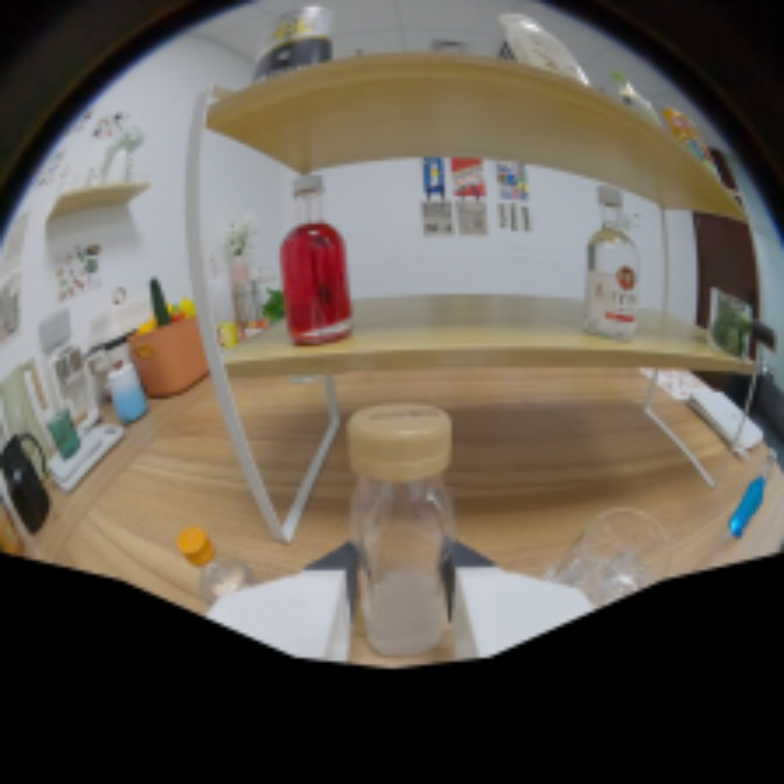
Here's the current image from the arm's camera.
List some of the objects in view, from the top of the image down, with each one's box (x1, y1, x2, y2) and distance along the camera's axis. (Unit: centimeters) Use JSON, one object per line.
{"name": "red liquid bottle", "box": [280, 175, 354, 346], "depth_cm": 14.5}
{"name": "clear glass liquor bottle", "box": [584, 186, 640, 340], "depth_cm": 12.8}
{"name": "orange basket", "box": [126, 318, 210, 399], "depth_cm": 50.1}
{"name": "small bottle with orange cap", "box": [178, 528, 256, 606], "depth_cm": 11.3}

